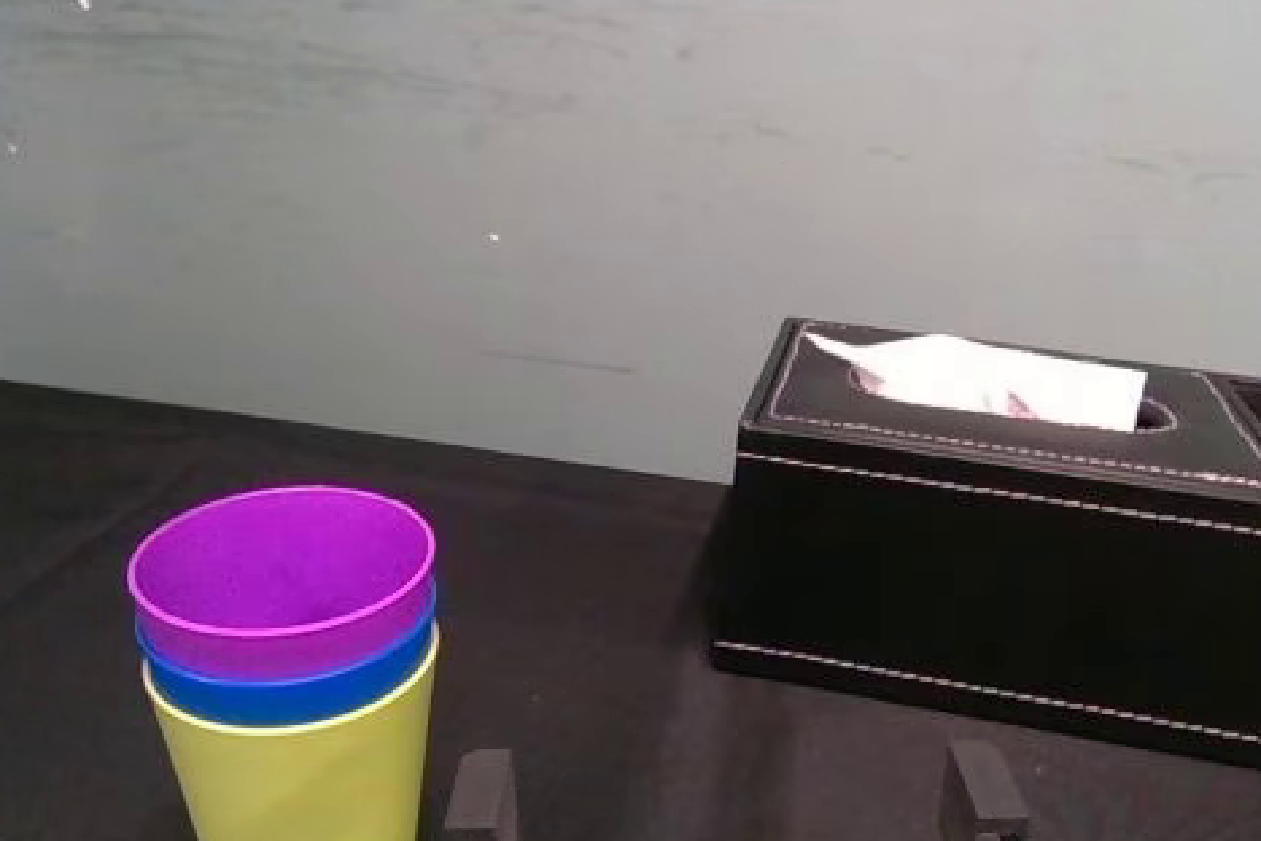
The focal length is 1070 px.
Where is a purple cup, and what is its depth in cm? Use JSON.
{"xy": [289, 583], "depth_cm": 26.0}
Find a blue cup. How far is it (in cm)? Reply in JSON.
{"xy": [254, 704], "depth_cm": 20.9}
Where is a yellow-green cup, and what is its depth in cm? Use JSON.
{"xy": [303, 801], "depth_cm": 22.2}
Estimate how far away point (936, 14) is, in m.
0.651
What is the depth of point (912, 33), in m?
0.659
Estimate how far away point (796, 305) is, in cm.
74.0
